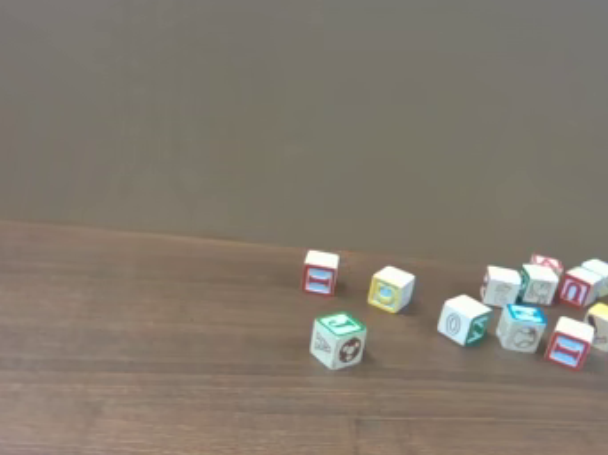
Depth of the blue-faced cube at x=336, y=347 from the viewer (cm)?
The blue-faced cube at x=336, y=347 sits about 42.6 cm away.
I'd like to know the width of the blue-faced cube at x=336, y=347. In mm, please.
Best guess: 40 mm.
